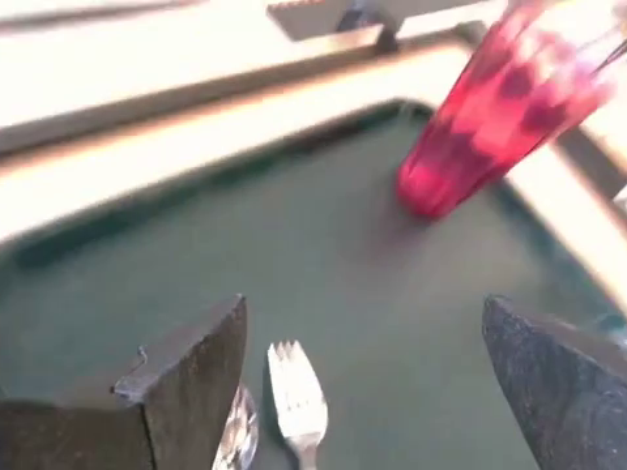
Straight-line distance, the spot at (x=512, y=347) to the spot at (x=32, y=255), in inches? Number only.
10.5
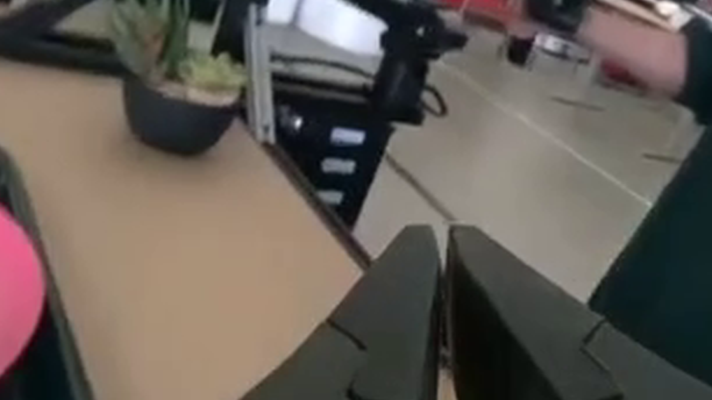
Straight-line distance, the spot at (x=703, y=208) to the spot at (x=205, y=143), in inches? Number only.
19.1
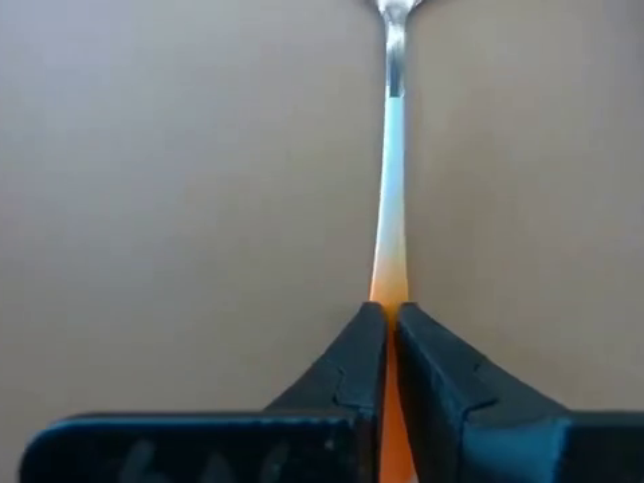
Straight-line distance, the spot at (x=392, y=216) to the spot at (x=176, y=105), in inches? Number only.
2.5
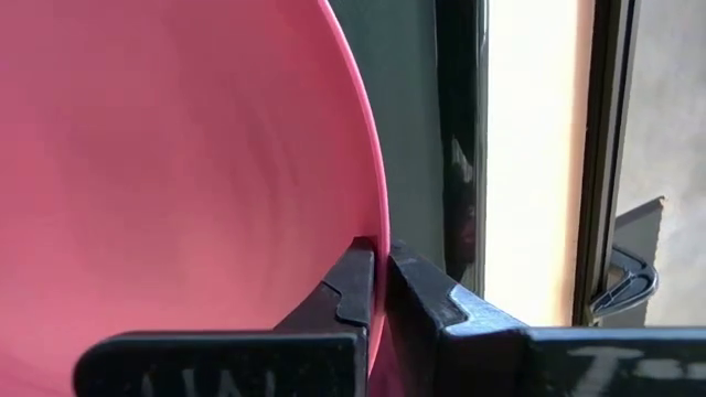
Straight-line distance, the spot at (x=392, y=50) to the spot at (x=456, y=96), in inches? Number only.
1.9
